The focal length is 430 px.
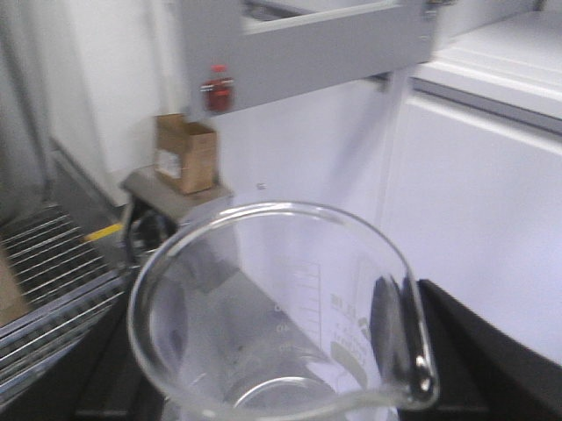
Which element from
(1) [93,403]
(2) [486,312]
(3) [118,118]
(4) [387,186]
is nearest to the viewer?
(1) [93,403]

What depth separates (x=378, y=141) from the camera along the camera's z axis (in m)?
0.857

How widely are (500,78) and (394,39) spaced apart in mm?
167

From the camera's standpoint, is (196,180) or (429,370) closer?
(429,370)

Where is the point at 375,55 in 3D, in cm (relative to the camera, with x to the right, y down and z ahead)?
(14.5, -21.2, 66.1)

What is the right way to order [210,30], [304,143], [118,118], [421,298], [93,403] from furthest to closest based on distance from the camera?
[118,118] > [304,143] > [210,30] > [421,298] > [93,403]

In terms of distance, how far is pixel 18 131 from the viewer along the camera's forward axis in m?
1.493

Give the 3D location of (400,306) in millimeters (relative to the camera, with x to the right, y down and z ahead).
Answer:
(30, 28, 108)

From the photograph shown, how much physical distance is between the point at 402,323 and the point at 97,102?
5.438 feet

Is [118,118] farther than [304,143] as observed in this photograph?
Yes

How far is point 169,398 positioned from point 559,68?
77.5cm

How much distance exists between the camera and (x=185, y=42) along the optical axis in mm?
501

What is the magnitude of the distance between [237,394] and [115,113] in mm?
1657

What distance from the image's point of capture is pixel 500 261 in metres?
0.742

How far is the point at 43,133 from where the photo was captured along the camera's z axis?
61.72 inches

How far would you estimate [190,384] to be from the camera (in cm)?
10.7

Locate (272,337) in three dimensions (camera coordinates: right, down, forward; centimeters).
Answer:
(-0.2, 4.4, 13.6)

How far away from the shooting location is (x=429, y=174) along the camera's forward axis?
2.593 ft

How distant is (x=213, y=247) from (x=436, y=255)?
0.794 m

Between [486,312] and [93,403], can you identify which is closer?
[93,403]

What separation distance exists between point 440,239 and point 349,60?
1.297 feet

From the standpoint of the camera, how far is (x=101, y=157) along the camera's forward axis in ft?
5.590

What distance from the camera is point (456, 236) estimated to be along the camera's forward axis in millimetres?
796
